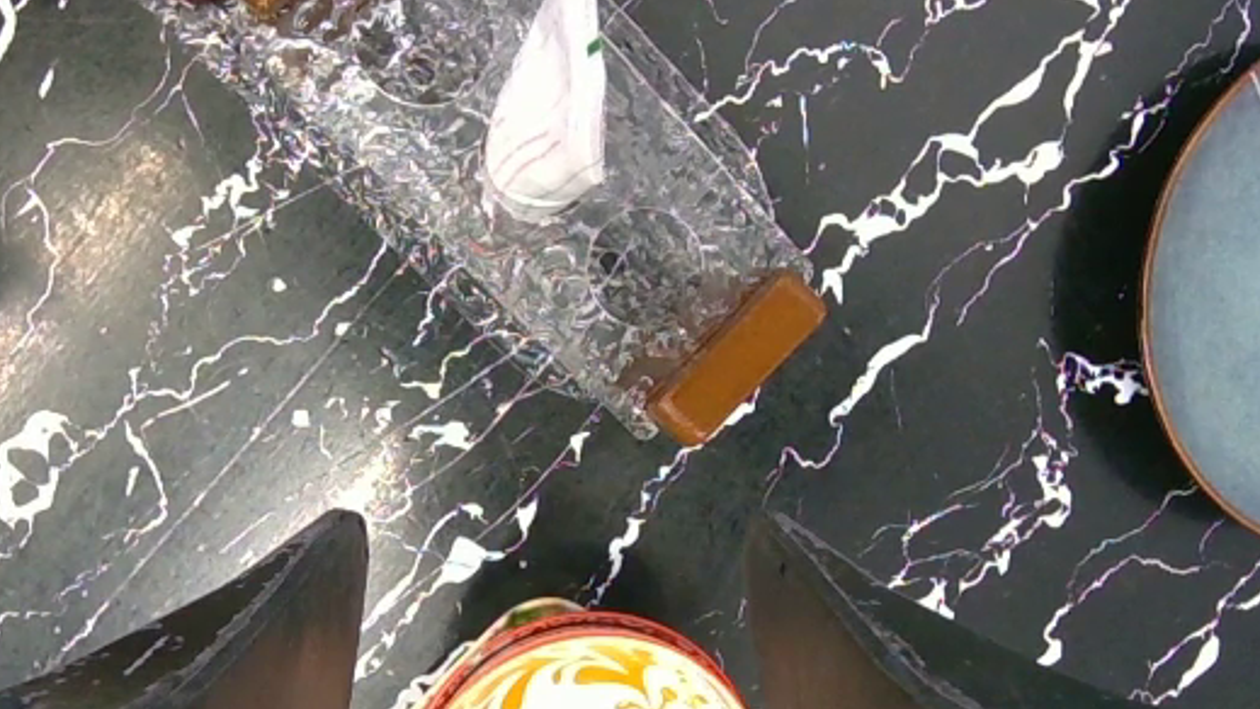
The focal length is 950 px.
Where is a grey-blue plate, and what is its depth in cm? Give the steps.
Location: (1244, 251)
Edges: (1240, 83), (1240, 518)
Apparent span = 518 − 83 = 435 px
Physical span ≈ 16.6 cm
Depth = focal length × physical span ÷ apparent span = 950 × 16.6 ÷ 435 = 36.3 cm
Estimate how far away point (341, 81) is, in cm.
26.8
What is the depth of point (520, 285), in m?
0.280
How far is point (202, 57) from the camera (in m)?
0.328
